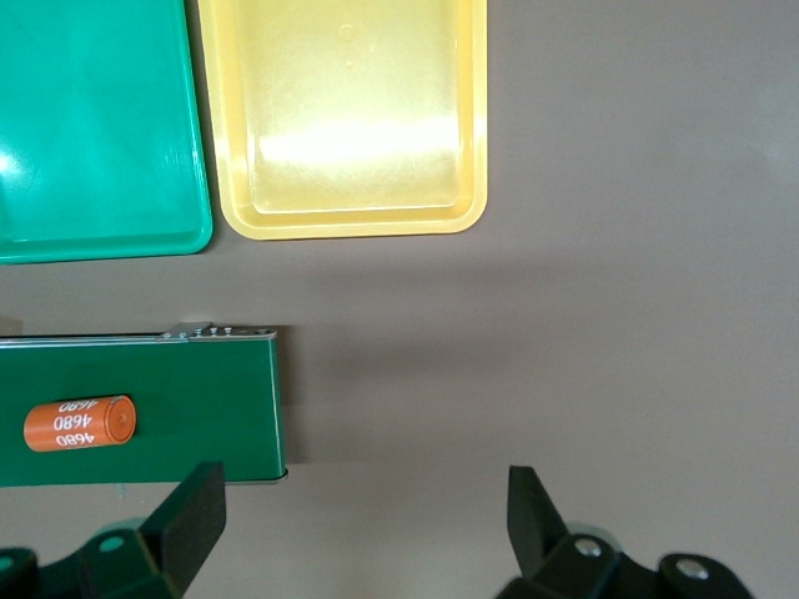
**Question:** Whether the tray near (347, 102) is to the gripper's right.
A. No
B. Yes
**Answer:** A.

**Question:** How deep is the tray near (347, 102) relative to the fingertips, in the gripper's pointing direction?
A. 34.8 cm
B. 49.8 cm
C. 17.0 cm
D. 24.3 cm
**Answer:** A.

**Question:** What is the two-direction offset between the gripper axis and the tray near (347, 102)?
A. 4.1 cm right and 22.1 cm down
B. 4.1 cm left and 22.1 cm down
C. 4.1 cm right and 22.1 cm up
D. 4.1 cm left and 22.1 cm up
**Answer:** D.

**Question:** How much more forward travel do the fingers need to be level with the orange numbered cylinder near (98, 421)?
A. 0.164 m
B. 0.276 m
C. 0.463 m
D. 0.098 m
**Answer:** B.

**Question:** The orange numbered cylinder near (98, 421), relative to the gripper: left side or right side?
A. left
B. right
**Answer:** A.

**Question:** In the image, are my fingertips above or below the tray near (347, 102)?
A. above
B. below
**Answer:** B.

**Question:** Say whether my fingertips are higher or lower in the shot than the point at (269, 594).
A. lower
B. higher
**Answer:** B.

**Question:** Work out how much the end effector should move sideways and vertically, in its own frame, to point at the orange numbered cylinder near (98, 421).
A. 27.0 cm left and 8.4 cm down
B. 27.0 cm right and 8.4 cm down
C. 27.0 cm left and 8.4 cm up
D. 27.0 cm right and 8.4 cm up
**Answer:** A.

